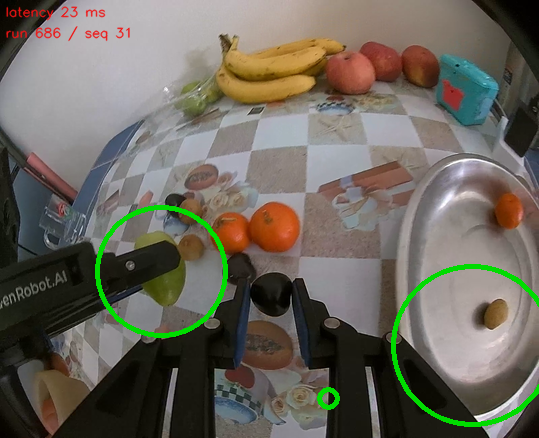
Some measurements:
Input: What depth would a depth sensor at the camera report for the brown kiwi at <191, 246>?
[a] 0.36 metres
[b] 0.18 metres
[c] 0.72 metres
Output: b
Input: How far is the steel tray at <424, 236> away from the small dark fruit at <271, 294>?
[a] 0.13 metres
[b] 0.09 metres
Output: a
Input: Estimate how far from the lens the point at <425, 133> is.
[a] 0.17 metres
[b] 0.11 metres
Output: a
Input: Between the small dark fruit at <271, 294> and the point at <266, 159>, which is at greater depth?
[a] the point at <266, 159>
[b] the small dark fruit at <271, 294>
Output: a
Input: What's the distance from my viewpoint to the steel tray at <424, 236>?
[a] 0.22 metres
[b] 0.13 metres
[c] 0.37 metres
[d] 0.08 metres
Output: b
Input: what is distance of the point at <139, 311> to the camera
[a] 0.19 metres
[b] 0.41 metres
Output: a
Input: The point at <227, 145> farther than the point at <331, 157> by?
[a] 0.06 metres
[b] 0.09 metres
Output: a
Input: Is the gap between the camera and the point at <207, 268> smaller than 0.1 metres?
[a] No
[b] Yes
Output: a
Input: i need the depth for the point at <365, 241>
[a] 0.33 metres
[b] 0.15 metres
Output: b
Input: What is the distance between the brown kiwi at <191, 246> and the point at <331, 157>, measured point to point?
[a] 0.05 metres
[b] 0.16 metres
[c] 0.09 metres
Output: b
